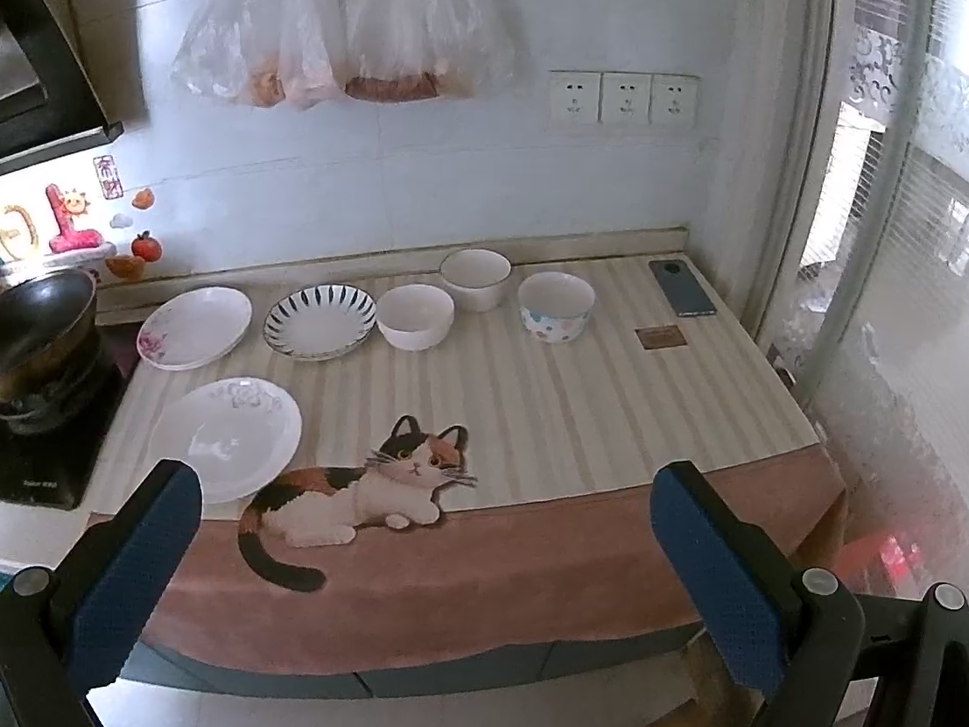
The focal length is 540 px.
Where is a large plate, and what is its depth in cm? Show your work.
Pixel: (324, 321)
Edge pixels: (264, 322), (375, 322)
Apparent size = 375 - 264 = 111 px
True size ≈ 18.2 cm
Distance from the camera = focal length * true size / apparent size = 540 * 18.2 / 111 = 88.5 cm
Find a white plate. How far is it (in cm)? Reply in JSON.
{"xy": [236, 432], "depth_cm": 68.8}
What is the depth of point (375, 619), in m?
0.54
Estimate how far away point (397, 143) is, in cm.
82.2
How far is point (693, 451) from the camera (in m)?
0.61
